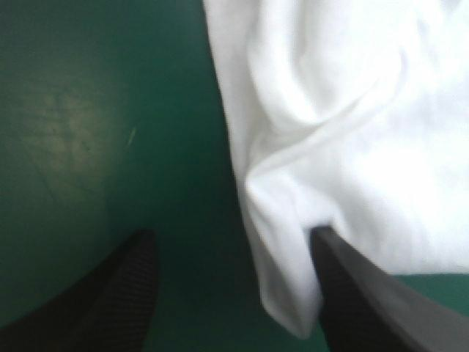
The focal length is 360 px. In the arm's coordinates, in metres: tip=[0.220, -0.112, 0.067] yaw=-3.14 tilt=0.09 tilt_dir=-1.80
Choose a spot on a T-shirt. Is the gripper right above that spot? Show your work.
T-shirt: at (352, 109)
Spot straight below the gripper: (236, 253)
Error right in the image: about 0.031 m
Error up in the image: about 0.048 m
Image right, in the arm's axes = (cos(yaw), sin(yaw)) = (cos(-3.14), sin(-3.14)) = (-1.000, -0.002)
Image up, in the arm's axes = (-sin(yaw), cos(yaw)) = (0.002, -1.000)
Move = error right * image right + error up * image up = 0.031 * (-1.000, -0.002) + 0.048 * (0.002, -1.000) = (-0.031, -0.048) m
Goal = tip + move = (0.220, -0.112) + (-0.031, -0.048) = (0.189, -0.160) m
Length of the move = sqrt((-0.031)^2 + (-0.048)^2) = 0.057 m
Lined up (within 0.02 m)? 0.057 >= 0.02, so no
